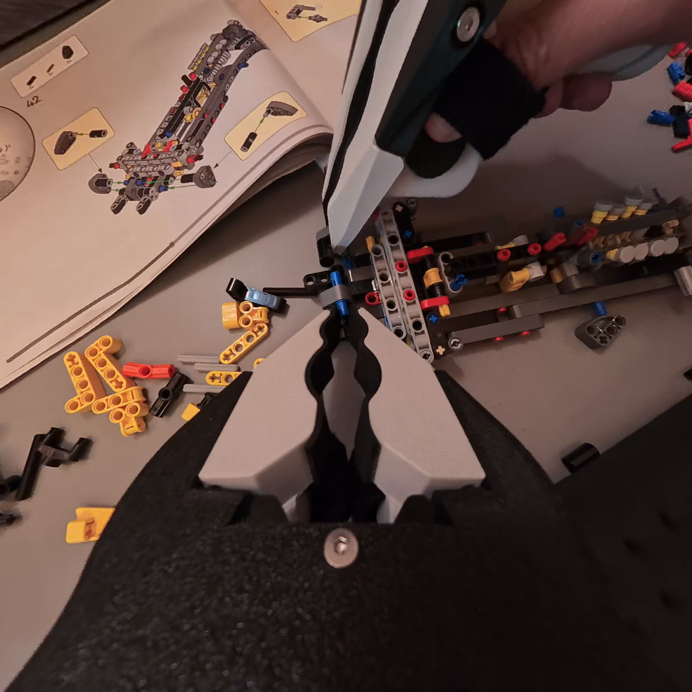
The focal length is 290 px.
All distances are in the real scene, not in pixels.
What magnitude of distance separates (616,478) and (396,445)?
145mm

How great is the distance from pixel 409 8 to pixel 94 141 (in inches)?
8.13

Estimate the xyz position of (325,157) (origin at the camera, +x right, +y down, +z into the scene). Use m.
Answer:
(-0.013, -0.121, 0.186)

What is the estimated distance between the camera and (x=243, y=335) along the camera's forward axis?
0.163 metres

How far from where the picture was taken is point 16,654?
13.2 centimetres

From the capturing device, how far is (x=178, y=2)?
0.647ft

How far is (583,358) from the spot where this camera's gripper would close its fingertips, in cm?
14.1

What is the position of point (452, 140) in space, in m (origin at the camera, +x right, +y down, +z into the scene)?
(0.040, -0.078, 0.110)

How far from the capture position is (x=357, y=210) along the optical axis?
5.16 inches

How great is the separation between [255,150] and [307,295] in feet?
0.277

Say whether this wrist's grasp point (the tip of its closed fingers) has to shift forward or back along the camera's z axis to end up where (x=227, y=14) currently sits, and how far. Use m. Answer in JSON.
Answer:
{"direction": "forward", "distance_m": 0.038}

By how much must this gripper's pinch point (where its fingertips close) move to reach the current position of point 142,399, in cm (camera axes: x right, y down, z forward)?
(-10.8, 4.3, 0.1)

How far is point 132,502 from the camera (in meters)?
0.060

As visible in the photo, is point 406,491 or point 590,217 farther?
point 590,217

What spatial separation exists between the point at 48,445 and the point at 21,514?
0.117 feet

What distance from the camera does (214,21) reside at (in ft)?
0.623

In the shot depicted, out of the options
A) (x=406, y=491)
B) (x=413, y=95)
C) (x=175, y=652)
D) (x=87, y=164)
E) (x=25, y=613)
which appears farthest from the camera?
(x=87, y=164)

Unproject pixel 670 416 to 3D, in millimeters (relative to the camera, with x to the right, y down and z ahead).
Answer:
(175, 38, 156)

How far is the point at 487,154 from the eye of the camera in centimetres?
11.0

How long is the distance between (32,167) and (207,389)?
0.607 feet

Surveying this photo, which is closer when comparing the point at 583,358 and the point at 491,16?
the point at 491,16

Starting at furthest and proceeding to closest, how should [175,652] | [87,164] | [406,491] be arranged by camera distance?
1. [87,164]
2. [406,491]
3. [175,652]

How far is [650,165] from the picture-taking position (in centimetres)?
19.7

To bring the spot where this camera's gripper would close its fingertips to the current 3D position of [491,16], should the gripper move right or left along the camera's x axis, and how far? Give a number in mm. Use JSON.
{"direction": "right", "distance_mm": 37}

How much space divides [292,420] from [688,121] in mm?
329

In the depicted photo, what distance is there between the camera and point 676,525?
0.132 m

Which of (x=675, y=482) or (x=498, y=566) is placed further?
(x=675, y=482)
